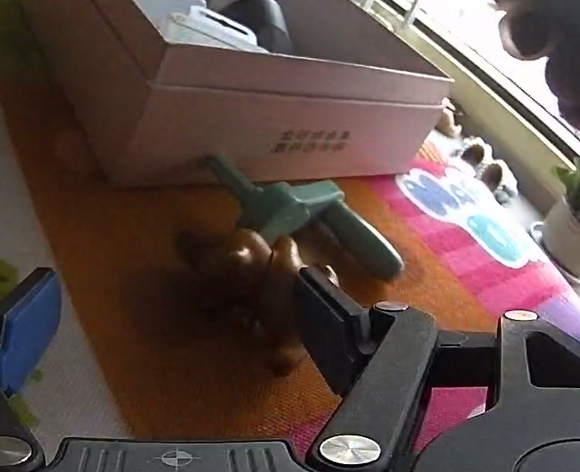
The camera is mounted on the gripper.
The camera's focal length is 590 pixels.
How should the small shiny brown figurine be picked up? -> Grip it gently around its body so that it doesn't slip or get scratched.
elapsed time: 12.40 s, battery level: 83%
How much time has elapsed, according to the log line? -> 12.40 s
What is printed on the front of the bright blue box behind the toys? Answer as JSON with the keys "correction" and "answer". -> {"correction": "The box is pink, not bright blue.", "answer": "Some small dark characters are printed on its front."}
What is the distance between the camera and the green toy plane at x=299, y=215? -> around 24.2 cm
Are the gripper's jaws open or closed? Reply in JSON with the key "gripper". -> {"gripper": "open"}
